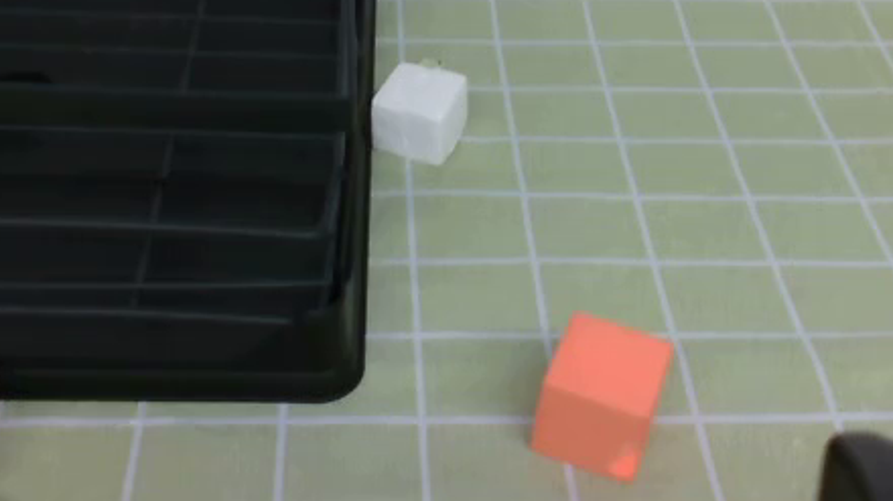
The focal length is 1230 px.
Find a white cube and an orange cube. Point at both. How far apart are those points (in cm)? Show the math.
White cube: at (419, 112), depth: about 51.5 cm
Orange cube: at (603, 392), depth: about 38.6 cm
Difference in the image plane: about 11.2 cm
Depth difference = 51.5 - 38.6 = 12.9 cm
Straight-line distance = sqrt(difference in the image plane^2 + depth difference^2) = sqrt(11.2^2 + 12.9^2) = 17.1 cm
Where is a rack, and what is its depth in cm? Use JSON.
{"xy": [80, 205], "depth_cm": 46.3}
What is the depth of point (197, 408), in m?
0.422
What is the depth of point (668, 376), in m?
0.449
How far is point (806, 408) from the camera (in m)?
0.440
